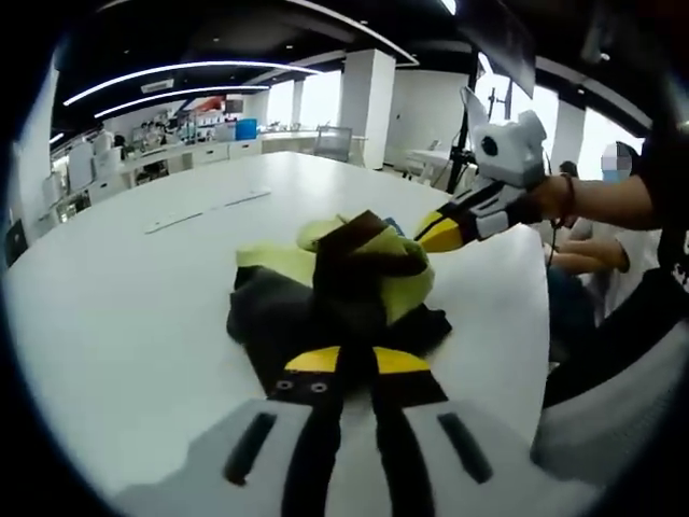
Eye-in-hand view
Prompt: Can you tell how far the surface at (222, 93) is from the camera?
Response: Approx. 479.5 centimetres.

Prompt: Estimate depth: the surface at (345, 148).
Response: Approx. 268.9 centimetres.

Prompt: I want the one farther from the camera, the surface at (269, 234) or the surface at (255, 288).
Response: The surface at (269, 234).

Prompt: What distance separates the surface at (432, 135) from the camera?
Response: Approx. 424.0 centimetres.

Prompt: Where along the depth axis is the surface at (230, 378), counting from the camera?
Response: Approx. 13.1 centimetres.

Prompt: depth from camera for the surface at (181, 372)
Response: Approx. 12.2 centimetres.

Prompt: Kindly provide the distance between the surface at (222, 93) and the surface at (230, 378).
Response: Approx. 788.1 centimetres.

